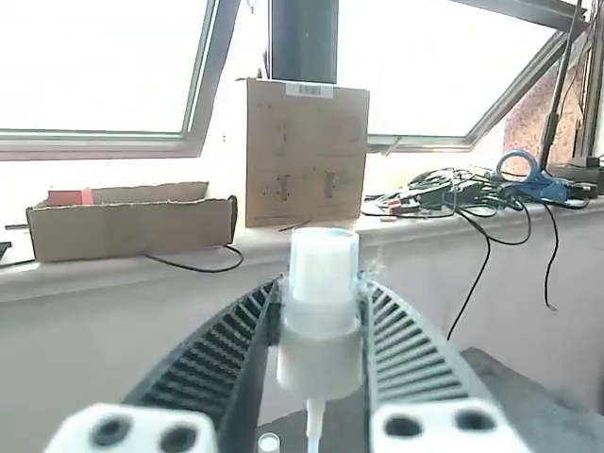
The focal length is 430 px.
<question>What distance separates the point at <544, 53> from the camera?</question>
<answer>about 1178 mm</answer>
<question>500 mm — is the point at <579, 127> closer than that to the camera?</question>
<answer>nope</answer>
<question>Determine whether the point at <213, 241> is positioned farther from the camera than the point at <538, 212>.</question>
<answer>nope</answer>
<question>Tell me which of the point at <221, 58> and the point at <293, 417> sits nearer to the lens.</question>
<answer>the point at <293, 417></answer>
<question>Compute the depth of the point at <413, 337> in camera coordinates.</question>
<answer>about 103 mm</answer>
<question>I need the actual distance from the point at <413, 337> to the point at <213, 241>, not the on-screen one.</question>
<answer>about 361 mm</answer>
